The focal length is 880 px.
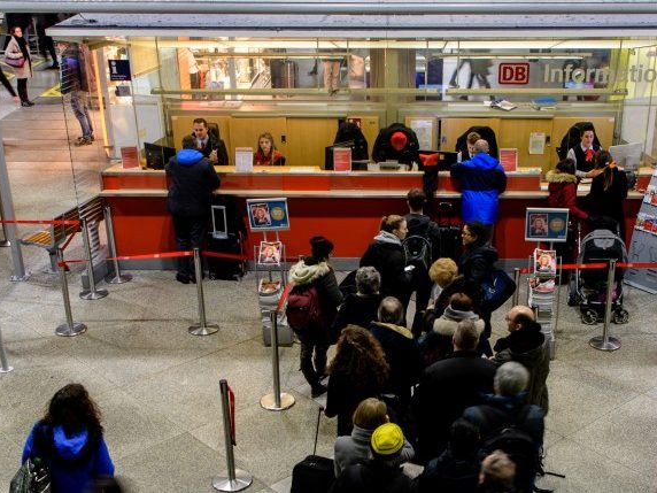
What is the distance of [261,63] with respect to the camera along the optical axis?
426 inches

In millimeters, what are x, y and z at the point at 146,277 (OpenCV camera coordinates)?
(-1984, 339, 9810)

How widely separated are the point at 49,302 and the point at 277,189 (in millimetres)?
2599

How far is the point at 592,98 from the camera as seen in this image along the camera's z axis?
10.6 meters

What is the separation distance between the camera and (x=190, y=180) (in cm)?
922

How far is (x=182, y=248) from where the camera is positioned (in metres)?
9.60

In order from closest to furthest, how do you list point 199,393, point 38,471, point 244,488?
point 38,471 < point 244,488 < point 199,393

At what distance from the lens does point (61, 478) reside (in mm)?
4718

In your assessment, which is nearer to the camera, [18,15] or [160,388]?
[160,388]

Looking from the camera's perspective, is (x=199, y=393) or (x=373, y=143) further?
(x=373, y=143)

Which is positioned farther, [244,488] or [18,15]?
[18,15]

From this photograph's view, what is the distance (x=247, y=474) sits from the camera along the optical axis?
612 centimetres

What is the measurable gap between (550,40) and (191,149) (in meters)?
4.24

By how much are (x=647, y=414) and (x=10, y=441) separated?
15.7ft

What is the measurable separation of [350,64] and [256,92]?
1221 mm

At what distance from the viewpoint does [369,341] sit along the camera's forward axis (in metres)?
5.25

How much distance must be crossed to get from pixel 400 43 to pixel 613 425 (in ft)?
18.2

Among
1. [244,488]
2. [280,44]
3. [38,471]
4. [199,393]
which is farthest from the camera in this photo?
[280,44]

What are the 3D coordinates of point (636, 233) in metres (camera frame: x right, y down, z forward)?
(3.26, -0.13, 9.12)

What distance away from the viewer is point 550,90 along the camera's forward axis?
1051 centimetres

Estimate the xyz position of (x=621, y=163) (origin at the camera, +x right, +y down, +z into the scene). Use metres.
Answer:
(3.23, -0.91, 9.52)

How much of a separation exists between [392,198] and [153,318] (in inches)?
109

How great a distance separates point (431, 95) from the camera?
10.7 meters
